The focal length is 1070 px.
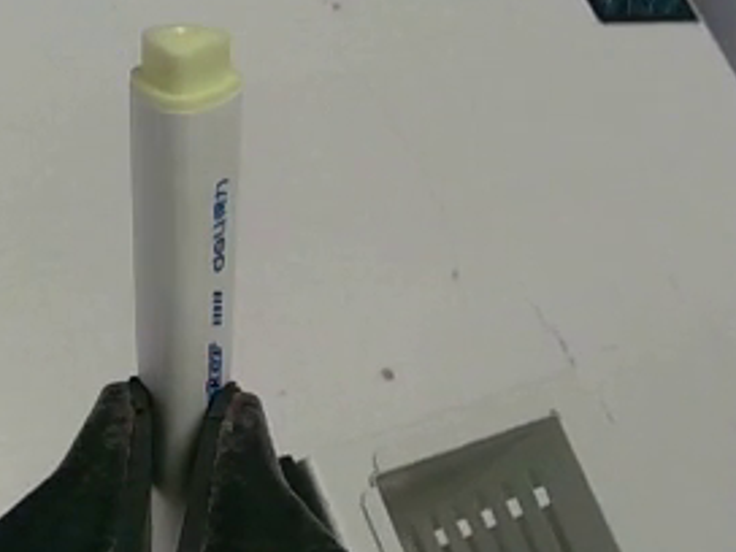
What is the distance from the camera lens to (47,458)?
14.41 inches

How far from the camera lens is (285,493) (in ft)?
0.34

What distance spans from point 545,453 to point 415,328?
166mm

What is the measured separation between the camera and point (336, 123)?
0.52 meters

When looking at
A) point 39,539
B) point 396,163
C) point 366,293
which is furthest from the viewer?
point 396,163

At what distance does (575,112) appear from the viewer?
632 millimetres

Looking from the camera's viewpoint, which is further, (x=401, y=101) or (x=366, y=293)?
(x=401, y=101)

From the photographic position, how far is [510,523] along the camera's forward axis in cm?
34.4

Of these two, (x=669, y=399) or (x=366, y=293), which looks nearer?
(x=366, y=293)

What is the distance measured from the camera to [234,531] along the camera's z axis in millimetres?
91

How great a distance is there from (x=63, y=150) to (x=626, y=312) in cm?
30.7

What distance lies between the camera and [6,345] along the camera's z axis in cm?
37.6

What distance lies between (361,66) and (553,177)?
0.407 ft

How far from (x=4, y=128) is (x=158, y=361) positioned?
312mm

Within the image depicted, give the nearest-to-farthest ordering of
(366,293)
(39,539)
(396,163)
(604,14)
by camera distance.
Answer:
(39,539) → (366,293) → (396,163) → (604,14)

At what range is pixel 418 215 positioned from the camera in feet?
1.72

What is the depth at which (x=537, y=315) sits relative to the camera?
0.54 meters

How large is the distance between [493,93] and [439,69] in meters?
0.04

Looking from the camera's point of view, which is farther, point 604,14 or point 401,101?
point 604,14

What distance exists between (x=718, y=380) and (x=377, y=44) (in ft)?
0.83

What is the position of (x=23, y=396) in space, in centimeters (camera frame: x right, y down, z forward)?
(-12.4, 4.3, 37.0)

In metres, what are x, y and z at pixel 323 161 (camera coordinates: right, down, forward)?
(-0.022, -0.054, 0.505)

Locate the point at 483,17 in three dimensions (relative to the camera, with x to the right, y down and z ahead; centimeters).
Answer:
(6.4, -14.8, 62.6)
